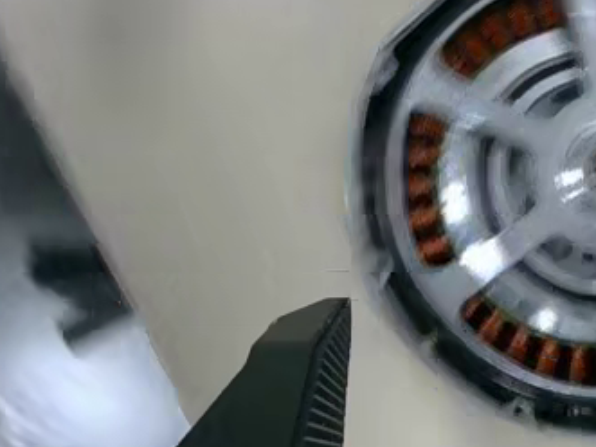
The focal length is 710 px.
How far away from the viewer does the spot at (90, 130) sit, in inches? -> ~6.3 in
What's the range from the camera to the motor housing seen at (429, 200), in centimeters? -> ~13.4 cm
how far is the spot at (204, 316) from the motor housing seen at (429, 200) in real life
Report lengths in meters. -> ~0.053 m
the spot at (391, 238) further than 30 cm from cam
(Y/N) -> N
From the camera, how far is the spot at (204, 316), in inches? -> ~6.0 in
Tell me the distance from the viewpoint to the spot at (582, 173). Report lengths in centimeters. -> ~12.6 cm
